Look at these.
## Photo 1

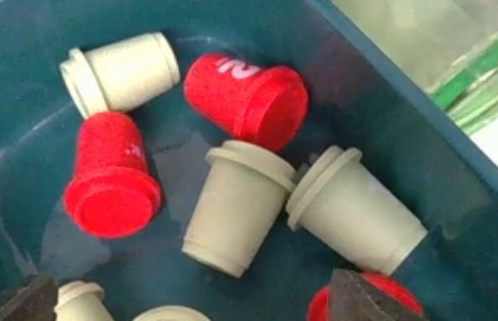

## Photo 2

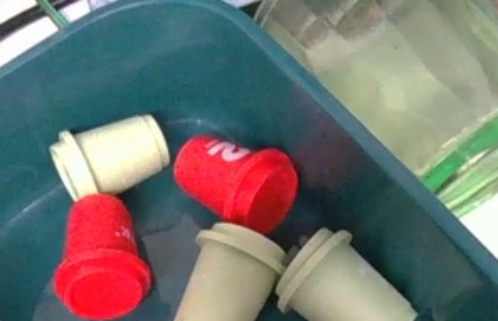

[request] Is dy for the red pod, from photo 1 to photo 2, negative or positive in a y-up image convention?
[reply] negative
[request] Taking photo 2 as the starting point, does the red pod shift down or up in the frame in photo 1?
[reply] up
